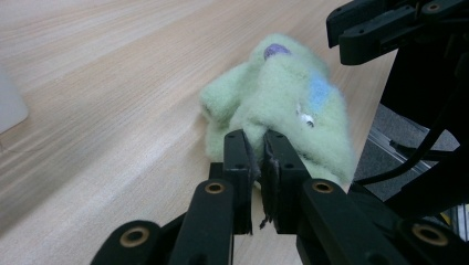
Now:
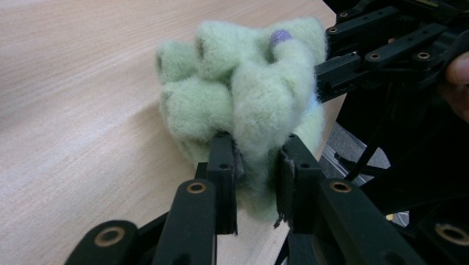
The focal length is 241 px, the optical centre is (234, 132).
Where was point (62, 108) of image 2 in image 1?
[131, 137]
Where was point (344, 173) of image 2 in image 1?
[403, 161]
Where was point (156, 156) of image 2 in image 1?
[207, 167]
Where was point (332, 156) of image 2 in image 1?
[387, 144]
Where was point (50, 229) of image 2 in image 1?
hidden
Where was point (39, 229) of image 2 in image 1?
hidden
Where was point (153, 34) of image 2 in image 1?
[191, 61]
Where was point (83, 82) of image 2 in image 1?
[142, 113]
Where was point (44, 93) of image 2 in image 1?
[117, 126]
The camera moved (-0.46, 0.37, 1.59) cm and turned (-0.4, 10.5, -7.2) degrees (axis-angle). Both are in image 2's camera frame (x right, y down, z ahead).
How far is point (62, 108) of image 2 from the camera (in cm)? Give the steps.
Same point in image 1: (131, 137)
Lens distortion: small
Corrected for the turn = (131, 137) rotated by (0.4, -10.5, 7.2) degrees = (74, 118)
Disparity in x = 74 - 62 = 12 px
Pixels from centre = 74 - 234 = -160 px
Depth = (focal length * move right - pixels from centre * move ahead) / disparity = (241 * (-0.46) - (-160) * 1.59) / 12 = (-110.86 - (-254.4)) / 12 = 143.54 / 12 = 12.0 cm
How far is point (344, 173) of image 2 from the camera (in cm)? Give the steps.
Same point in image 1: (403, 161)
Lens distortion: small
Corrected for the turn = (403, 161) rotated by (0.4, -10.5, 7.2) degrees = (340, 173)
Disparity in x = 340 - 344 = -4 px, too small to triangulate
Estimated depth ~ 124.2 cm
